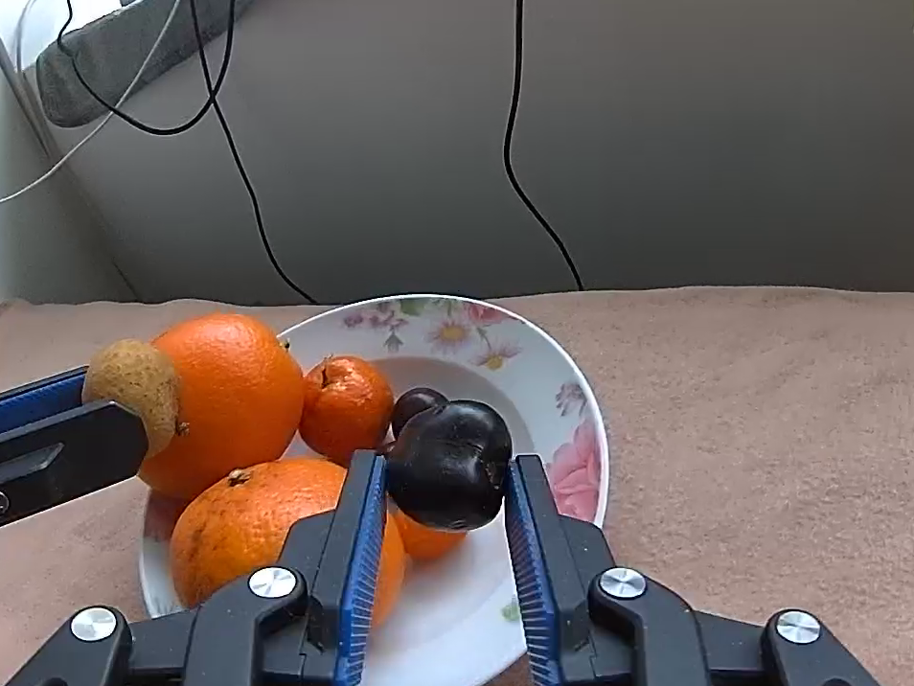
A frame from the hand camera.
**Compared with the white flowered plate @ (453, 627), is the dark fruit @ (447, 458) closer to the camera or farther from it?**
closer

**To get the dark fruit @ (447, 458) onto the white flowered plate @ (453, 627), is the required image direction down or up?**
down

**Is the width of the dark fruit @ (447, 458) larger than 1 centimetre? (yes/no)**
Yes.

